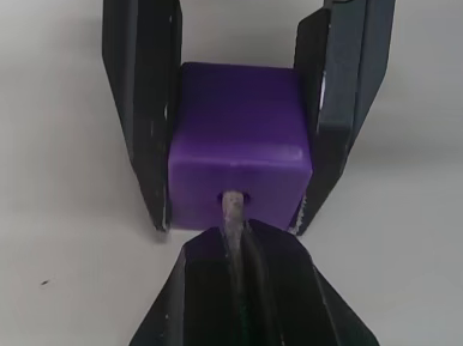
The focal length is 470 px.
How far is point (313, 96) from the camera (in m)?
0.093
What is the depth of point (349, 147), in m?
0.094
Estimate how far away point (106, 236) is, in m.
0.109
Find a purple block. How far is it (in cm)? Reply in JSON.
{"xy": [241, 140], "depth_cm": 9.2}
